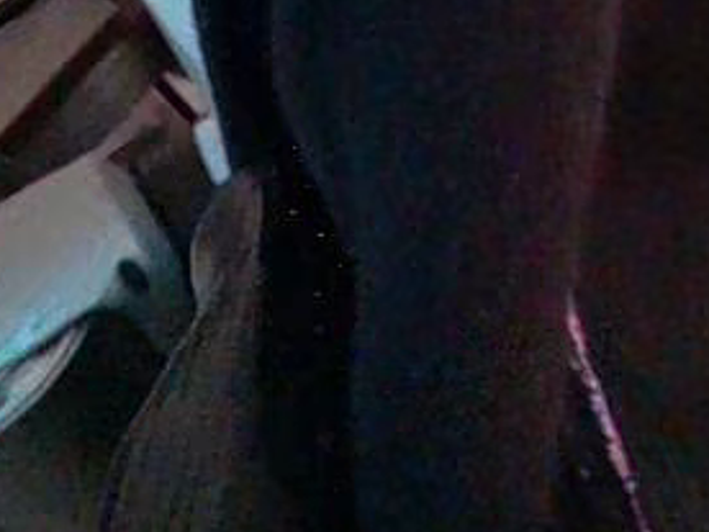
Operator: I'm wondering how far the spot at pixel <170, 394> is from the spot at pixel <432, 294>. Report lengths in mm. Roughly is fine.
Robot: 17 mm or so.
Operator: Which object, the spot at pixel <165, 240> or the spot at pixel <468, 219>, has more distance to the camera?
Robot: I'd go with the spot at pixel <165, 240>.
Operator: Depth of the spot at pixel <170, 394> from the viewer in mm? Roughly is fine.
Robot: Depth: 63 mm.
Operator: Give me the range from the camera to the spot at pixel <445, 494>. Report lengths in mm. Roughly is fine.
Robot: About 59 mm from the camera.
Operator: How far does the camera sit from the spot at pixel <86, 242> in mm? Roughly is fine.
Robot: Roughly 185 mm.
